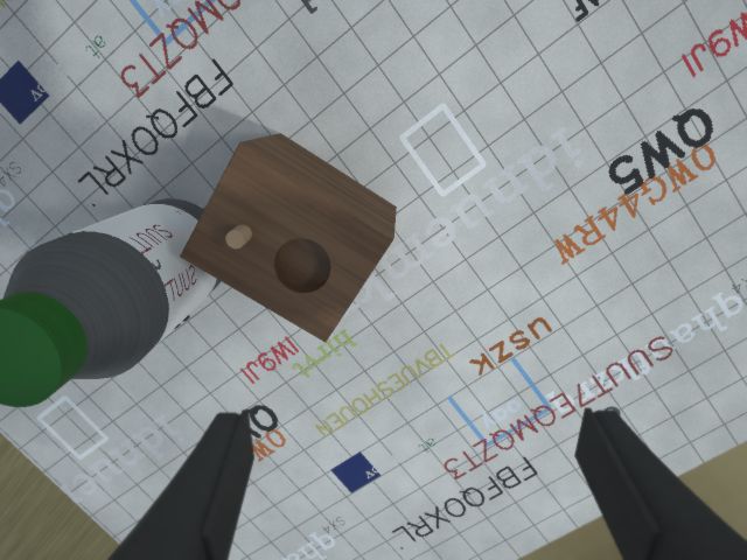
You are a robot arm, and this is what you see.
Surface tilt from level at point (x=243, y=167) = 0°
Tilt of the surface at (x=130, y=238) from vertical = 0°
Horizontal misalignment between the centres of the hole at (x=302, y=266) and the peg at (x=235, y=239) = 2.3 cm
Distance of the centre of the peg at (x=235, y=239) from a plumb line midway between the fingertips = 6.5 cm
